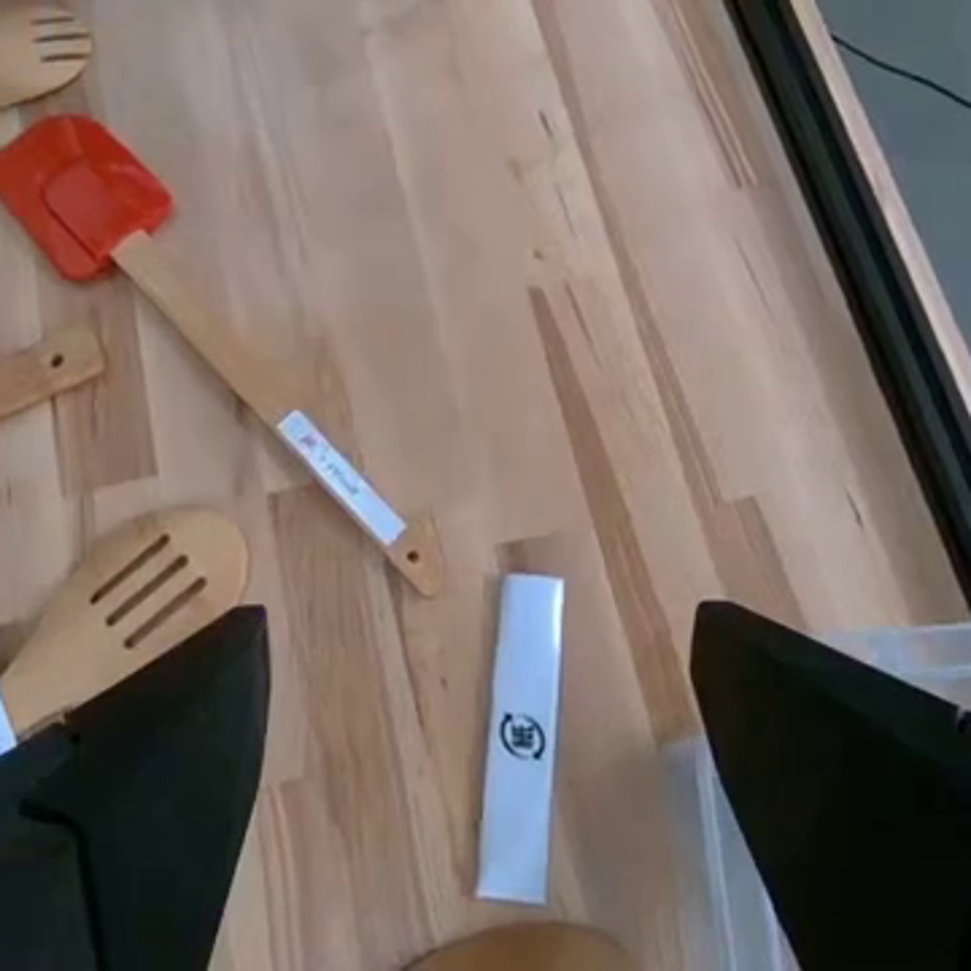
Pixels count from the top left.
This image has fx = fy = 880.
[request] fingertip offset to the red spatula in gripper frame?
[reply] 16.6cm left, 3.7cm up, 34.0cm forward
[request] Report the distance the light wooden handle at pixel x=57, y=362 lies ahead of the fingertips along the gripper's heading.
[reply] about 29.5cm
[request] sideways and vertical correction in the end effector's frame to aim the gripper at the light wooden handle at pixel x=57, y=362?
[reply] 17.3cm left, 3.2cm down
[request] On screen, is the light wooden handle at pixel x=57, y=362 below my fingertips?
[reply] no
